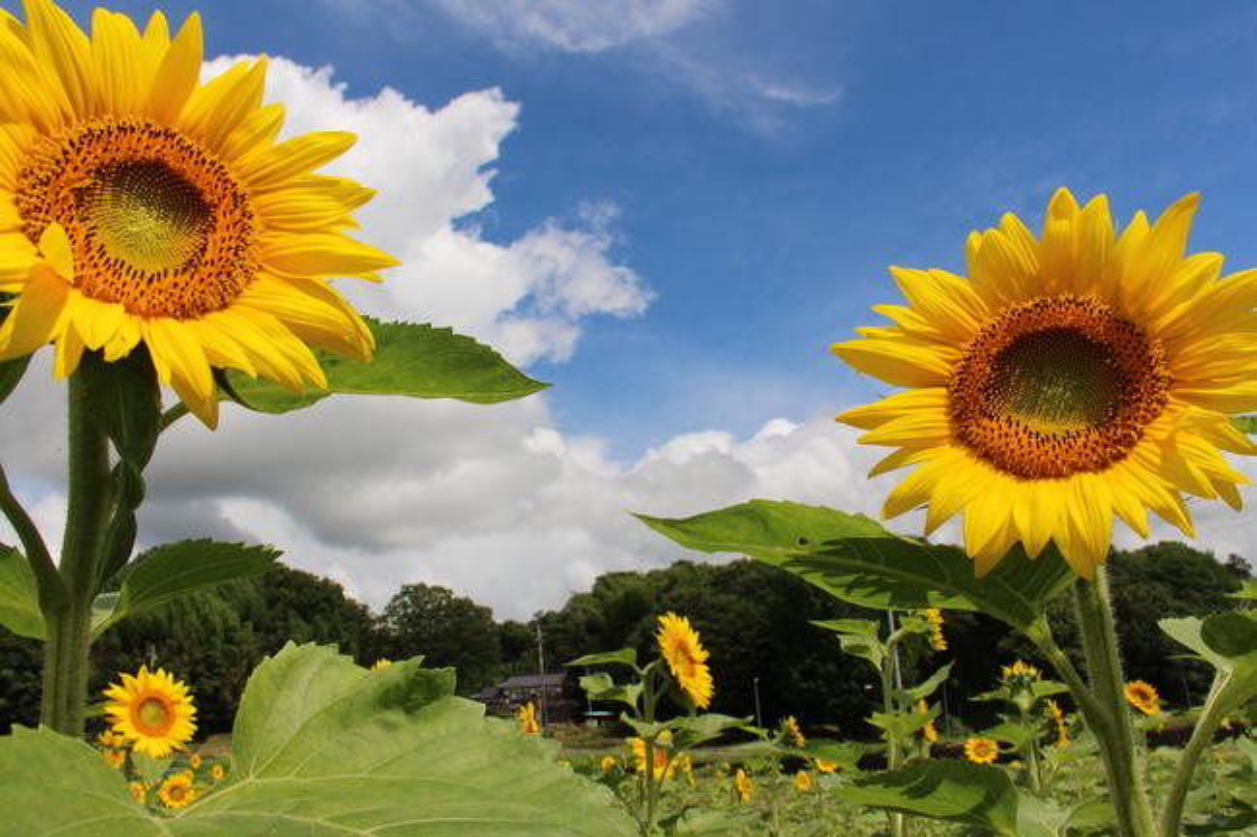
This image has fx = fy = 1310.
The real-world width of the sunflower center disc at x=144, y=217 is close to 4.0 inches.
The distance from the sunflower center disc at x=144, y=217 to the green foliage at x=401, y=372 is 4.7 inches.
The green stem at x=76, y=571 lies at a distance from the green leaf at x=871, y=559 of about 13.4 inches.
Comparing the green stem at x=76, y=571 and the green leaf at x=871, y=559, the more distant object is the green leaf.
